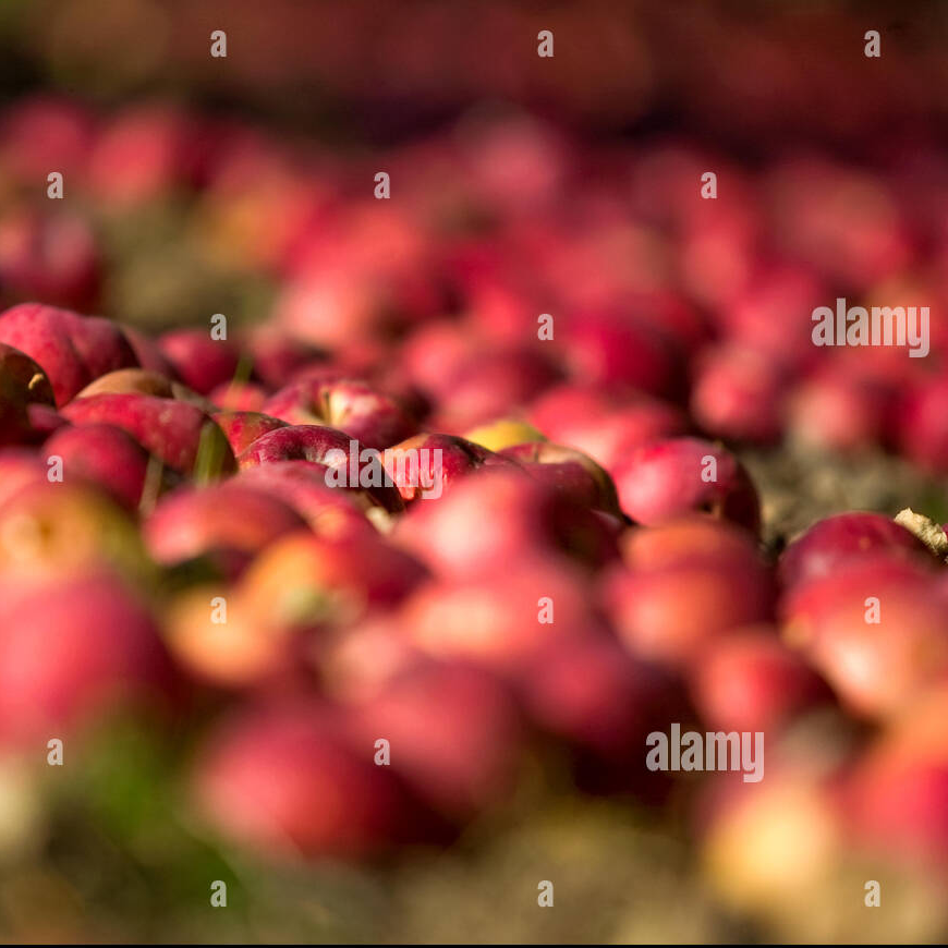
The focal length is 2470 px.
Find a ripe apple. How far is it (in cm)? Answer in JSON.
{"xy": [302, 791], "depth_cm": 69.0}
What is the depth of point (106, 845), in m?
0.689
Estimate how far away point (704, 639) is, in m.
0.777
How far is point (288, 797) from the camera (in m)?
0.689
